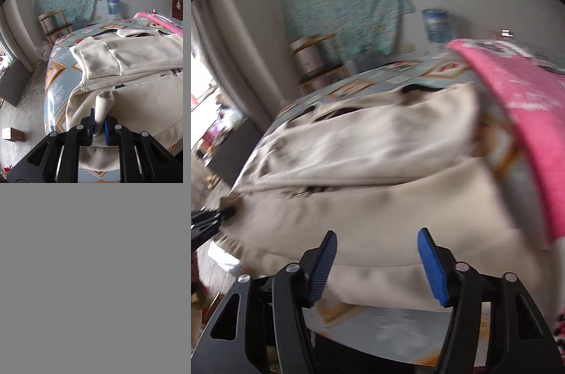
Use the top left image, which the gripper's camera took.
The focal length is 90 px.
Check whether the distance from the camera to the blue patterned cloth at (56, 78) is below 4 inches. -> no
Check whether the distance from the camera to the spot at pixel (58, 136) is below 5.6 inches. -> yes
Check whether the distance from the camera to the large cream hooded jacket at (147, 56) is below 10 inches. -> yes
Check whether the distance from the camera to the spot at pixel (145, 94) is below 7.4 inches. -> yes
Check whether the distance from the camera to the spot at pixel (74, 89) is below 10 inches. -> yes
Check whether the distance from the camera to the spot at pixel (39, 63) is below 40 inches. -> no
